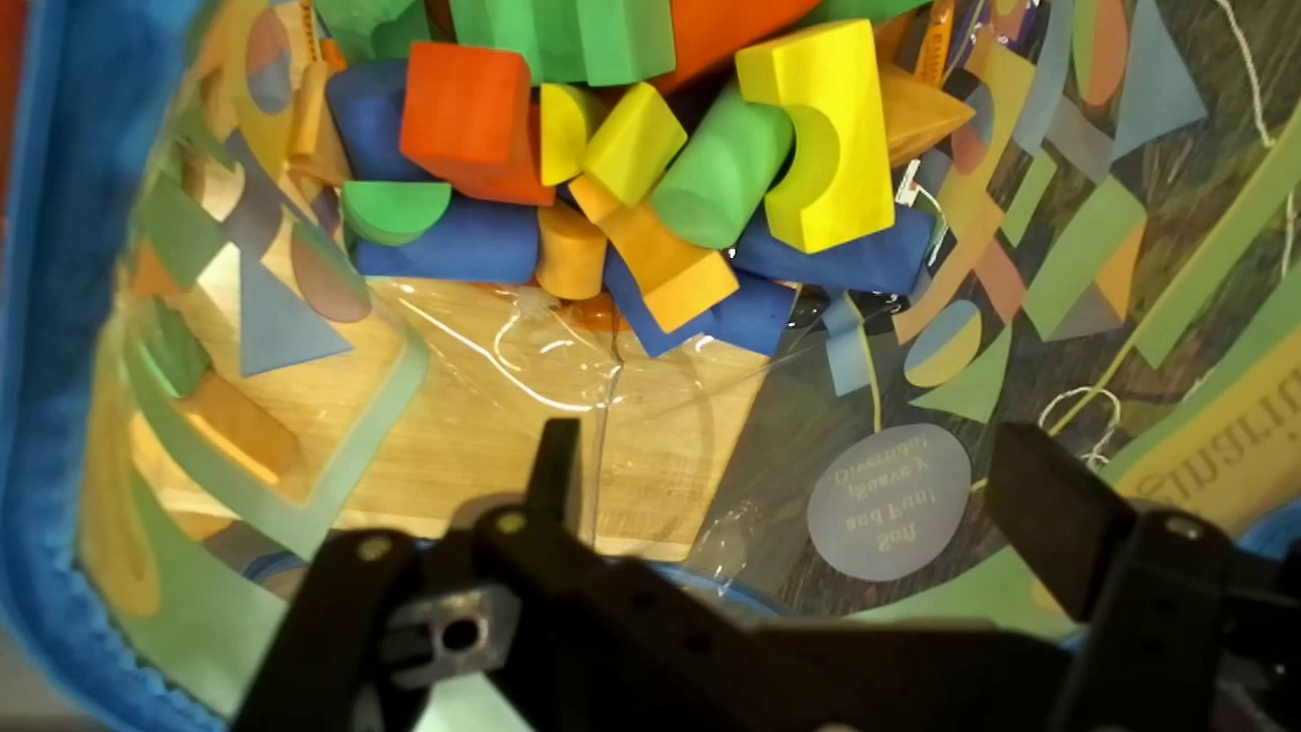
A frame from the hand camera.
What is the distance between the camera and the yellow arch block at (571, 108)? 10.9 in
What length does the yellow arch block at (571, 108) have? 1.3 in
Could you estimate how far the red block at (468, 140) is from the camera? 9.6 in
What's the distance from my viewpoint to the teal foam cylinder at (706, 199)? 11.4 in
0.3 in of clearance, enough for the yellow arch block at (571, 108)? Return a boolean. false
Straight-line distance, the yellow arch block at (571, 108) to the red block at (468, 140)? 2.0 in
